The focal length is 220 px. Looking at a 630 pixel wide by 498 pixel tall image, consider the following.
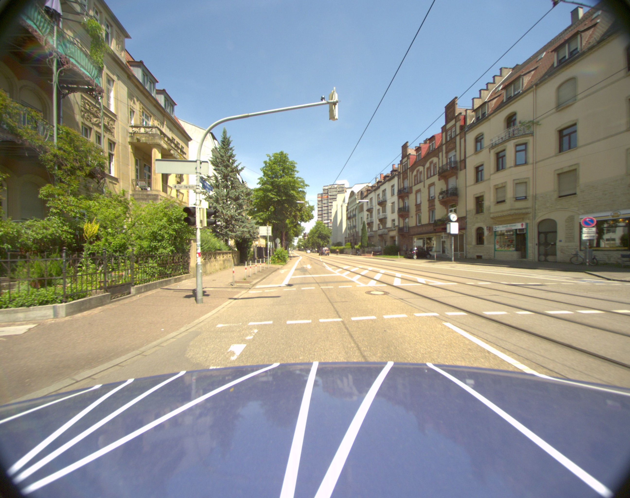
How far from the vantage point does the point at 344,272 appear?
1530cm

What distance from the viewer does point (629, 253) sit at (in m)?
13.8

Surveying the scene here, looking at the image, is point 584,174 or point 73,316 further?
point 584,174

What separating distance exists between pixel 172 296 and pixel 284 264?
1662 cm

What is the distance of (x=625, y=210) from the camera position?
1395 centimetres

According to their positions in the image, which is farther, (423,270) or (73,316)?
(423,270)

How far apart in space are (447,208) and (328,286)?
26918 mm

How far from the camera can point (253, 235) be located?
799 inches

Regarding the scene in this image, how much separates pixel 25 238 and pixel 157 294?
4.24 m

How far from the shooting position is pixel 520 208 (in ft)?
64.3

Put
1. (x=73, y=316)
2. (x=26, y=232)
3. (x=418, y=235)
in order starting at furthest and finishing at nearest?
(x=418, y=235)
(x=26, y=232)
(x=73, y=316)

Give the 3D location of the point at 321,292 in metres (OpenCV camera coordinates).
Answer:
(0.21, 1.63, 8.84)

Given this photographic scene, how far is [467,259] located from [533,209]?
27.7ft

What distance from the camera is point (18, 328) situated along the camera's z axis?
4481 mm

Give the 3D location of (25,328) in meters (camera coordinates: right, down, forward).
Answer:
(-5.95, 1.58, 4.53)

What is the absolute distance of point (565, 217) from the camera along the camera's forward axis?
55.6 feet

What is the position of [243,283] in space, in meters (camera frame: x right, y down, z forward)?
(-3.58, 1.58, 10.89)

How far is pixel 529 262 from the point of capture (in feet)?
63.5

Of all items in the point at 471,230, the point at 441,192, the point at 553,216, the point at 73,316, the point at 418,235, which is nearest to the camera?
the point at 73,316

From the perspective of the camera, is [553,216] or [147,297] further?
[553,216]

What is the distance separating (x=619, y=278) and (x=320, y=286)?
14.8m

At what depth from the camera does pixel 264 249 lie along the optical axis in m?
44.6

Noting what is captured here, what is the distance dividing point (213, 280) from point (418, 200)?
114ft
